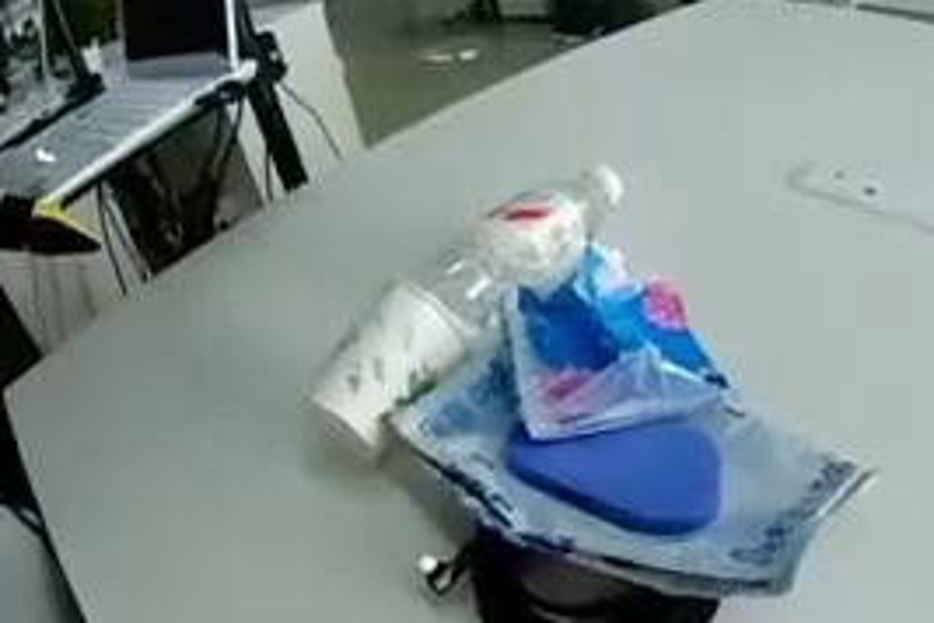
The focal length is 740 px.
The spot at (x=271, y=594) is 0.0 centimetres above the table.
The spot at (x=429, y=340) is 4.8 centimetres above the table.
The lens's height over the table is 27.3 centimetres.
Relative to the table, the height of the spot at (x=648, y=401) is 3.8 centimetres.
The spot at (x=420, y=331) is 5.4 centimetres above the table.
